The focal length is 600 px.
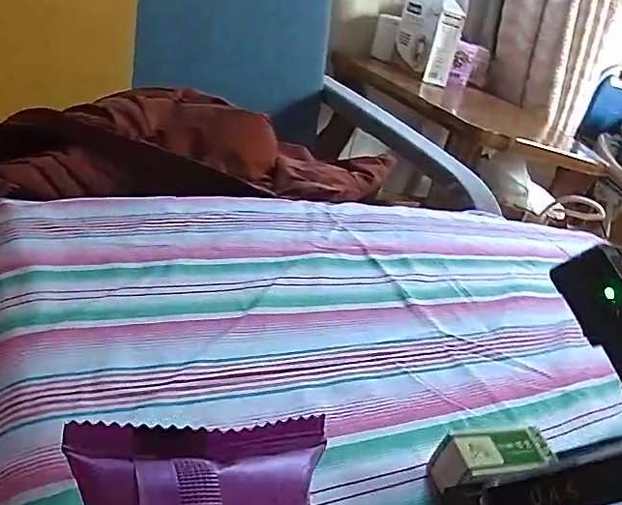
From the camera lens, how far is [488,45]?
165.7 cm

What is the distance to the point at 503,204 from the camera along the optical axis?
1265 mm

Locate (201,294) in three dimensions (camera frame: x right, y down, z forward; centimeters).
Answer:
(-7.4, 2.8, 39.8)

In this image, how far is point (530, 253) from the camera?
2.169 feet

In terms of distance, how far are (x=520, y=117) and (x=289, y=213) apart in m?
1.114

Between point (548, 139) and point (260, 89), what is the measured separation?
68.8 cm

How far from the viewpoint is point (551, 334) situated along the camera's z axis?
51.3cm

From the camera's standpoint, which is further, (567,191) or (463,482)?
(567,191)

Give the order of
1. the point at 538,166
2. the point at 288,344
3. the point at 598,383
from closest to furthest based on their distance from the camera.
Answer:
the point at 288,344 < the point at 598,383 < the point at 538,166

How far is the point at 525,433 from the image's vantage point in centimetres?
33.6

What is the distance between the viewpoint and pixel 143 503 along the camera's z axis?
0.090 meters

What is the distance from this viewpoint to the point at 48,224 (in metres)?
0.429

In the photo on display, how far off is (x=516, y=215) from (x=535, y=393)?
0.895 metres

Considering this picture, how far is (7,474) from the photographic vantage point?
0.770 ft

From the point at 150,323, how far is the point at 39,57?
712mm

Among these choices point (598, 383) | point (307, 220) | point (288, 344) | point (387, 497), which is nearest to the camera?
point (387, 497)

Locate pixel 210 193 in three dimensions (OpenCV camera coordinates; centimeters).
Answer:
(-9.9, -6.0, 59.4)

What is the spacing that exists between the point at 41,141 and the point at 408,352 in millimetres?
423

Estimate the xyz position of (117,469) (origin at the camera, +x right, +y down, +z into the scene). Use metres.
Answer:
(-0.033, 0.037, 0.093)

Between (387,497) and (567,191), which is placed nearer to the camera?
(387,497)

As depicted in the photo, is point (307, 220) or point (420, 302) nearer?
point (420, 302)

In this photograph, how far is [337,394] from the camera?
350 mm

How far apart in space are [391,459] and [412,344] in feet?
0.401
